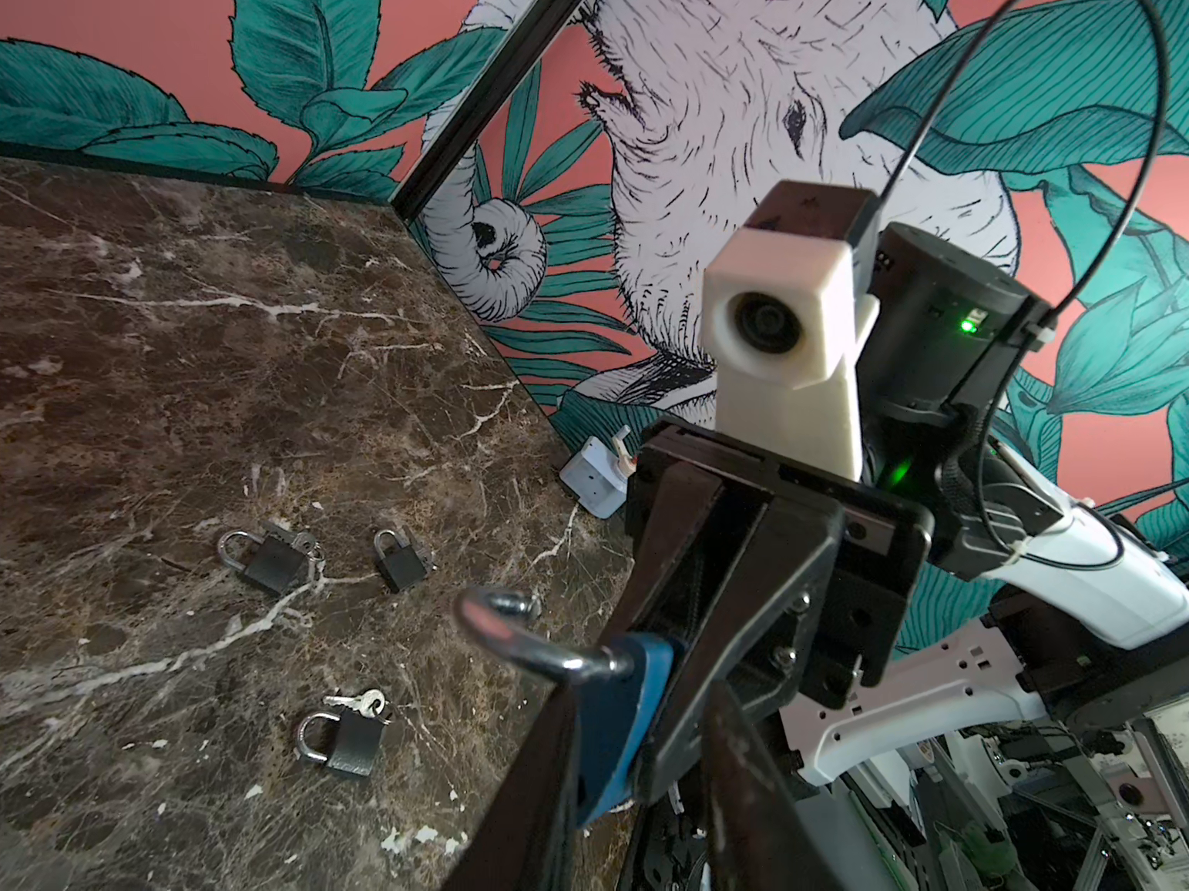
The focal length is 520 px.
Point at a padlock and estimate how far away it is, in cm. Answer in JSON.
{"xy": [352, 754], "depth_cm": 33.0}
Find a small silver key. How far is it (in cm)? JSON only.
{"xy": [367, 703], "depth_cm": 36.0}
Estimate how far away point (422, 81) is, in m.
0.652
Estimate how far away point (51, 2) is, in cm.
36.8
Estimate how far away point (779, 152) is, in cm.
64.6
